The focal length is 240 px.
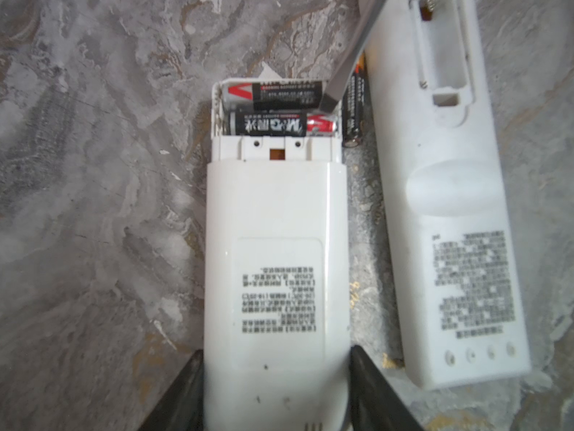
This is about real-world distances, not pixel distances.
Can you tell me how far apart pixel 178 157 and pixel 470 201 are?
127 millimetres

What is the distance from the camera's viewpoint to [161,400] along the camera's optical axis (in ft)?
0.22

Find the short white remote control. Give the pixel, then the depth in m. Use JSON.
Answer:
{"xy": [275, 231], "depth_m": 0.087}

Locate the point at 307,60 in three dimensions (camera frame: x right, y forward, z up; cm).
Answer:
(1.0, 12.4, 7.2)

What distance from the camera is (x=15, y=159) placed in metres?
0.10

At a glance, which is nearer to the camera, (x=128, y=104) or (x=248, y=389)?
(x=248, y=389)

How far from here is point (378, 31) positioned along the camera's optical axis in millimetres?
115

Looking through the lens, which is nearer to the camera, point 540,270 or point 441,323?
point 441,323

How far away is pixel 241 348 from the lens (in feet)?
0.27

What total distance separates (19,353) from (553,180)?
0.853 ft

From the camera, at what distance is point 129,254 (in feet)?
0.34

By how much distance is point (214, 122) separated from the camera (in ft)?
0.32

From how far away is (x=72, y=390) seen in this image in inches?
3.75

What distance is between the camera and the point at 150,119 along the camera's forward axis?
0.11 meters

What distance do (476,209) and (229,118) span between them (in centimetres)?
10.7

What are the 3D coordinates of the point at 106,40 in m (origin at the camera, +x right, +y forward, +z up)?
(-0.086, 0.114, 0.078)

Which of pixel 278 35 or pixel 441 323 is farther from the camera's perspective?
pixel 278 35

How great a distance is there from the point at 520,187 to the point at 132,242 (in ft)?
0.62
